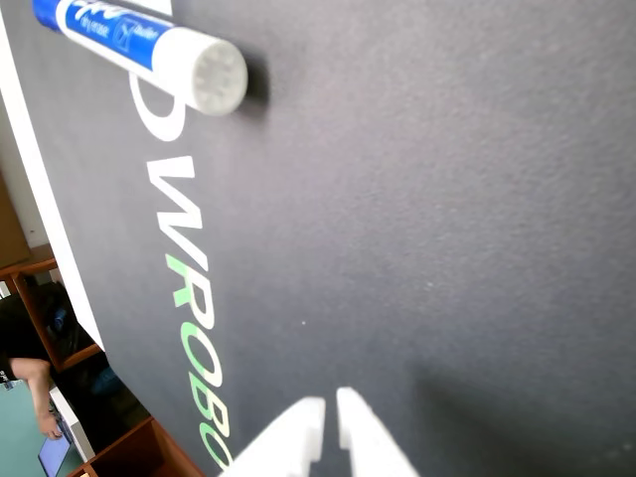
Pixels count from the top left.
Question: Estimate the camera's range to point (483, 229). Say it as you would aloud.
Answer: Seven centimetres.

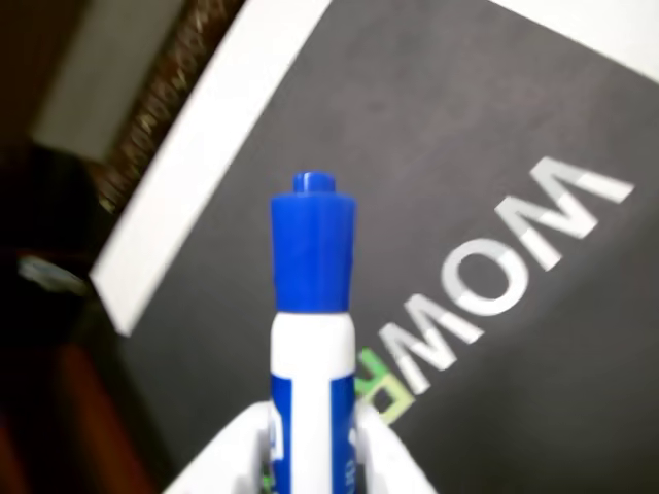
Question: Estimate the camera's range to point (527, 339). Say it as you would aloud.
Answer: Eighteen centimetres.

